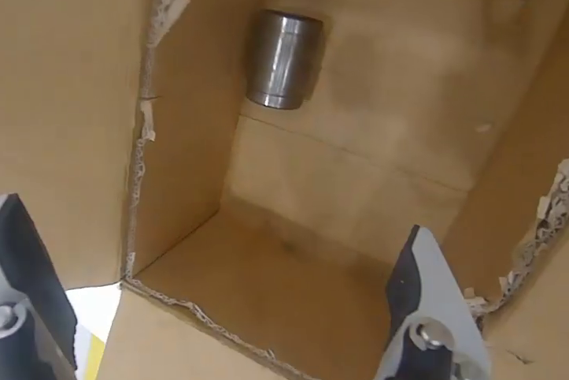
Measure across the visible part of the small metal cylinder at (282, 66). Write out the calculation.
Actual span ~ 7.1 cm
Edge pixels: (274, 108), (293, 13)
Span in the image = sqrt((293 - 274)**2 + (108 - 13)**2) = 97 px
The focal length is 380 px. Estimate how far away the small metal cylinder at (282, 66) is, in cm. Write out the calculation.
Distance = focal length * actual span / span in the image = 380 * 7.1 / 97 = 27.8 cm
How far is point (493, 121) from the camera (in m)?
0.29
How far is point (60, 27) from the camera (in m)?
0.19
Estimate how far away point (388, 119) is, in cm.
32.0
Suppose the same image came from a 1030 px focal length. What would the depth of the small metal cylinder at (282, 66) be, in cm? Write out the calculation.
Distance = focal length * actual span / span in the image = 1030 * 7.1 / 97 = 75.4 cm
